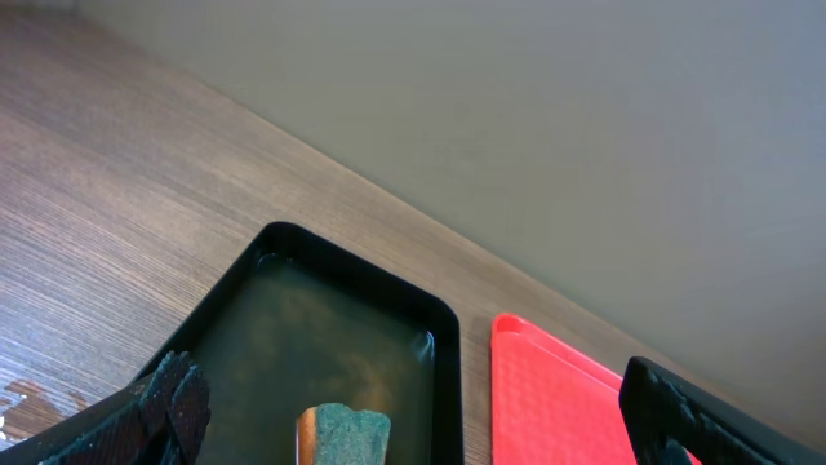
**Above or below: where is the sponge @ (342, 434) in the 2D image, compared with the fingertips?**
The sponge @ (342, 434) appears below the fingertips in the 2D image.

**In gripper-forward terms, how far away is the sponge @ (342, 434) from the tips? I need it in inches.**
About 3.6 inches.

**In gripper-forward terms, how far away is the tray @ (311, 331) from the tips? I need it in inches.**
About 7.2 inches.

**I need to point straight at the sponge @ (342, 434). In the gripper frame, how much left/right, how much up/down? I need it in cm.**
Shift 4.2 centimeters to the left and 13.4 centimeters down.

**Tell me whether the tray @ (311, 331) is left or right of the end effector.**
The tray @ (311, 331)? left.

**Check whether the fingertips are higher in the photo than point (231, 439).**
Yes.

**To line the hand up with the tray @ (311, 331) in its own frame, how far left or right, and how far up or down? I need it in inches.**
Aligning the claw with the tray @ (311, 331) in gripper coordinates takes 3.2 inches to the left and 5.3 inches down.

